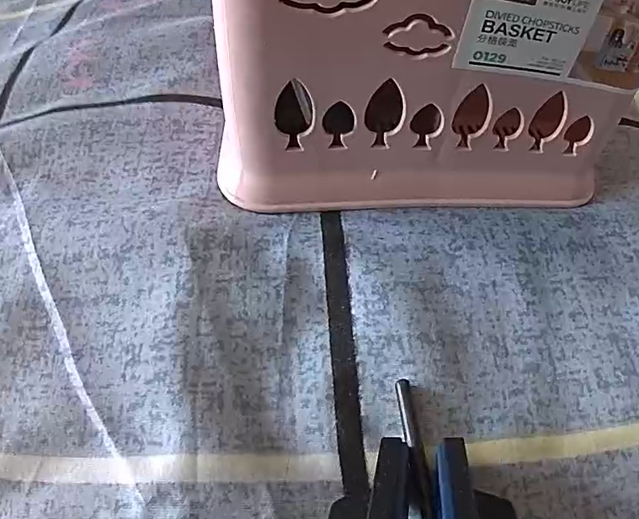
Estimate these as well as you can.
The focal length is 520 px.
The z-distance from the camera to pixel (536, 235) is 6.7 inches.
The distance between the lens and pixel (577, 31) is 5.0 inches.
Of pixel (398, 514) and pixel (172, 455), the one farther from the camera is pixel (172, 455).
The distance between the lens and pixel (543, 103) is 6.0 inches.
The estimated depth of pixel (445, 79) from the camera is 5.7 inches.
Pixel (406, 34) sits 5.2 inches from the camera.
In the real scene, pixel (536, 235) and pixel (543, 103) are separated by 1.8 inches, point to point.
